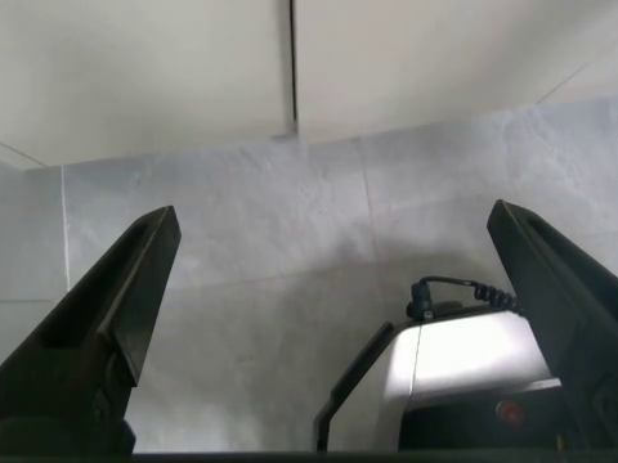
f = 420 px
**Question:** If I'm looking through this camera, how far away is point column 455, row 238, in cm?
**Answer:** The camera is 72.8 cm from point column 455, row 238.

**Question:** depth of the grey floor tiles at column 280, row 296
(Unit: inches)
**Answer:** The depth is 27.7 in.

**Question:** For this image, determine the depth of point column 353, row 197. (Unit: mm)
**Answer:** It's roughly 731 mm from the lens.

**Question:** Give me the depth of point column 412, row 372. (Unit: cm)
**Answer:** The depth is 48.2 cm.

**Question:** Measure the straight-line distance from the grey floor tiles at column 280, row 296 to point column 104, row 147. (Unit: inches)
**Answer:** Best guess: 13.6 in.

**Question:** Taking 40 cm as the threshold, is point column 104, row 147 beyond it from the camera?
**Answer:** Yes

